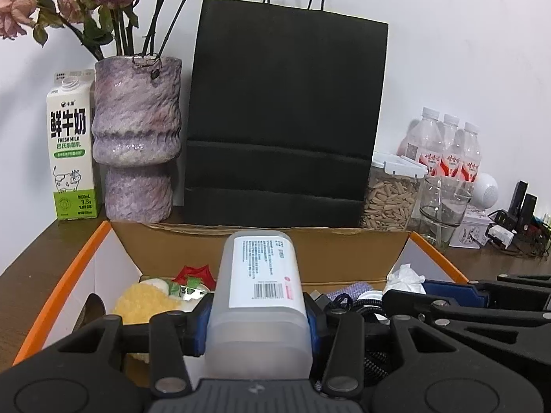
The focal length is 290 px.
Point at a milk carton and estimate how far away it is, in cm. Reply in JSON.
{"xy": [75, 177], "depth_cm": 38.2}
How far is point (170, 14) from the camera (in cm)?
36.7
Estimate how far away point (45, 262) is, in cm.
30.1
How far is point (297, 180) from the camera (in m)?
0.399
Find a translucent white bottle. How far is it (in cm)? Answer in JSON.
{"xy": [424, 147], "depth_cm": 45.4}
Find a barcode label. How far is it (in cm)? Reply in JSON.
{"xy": [263, 291], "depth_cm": 11.5}
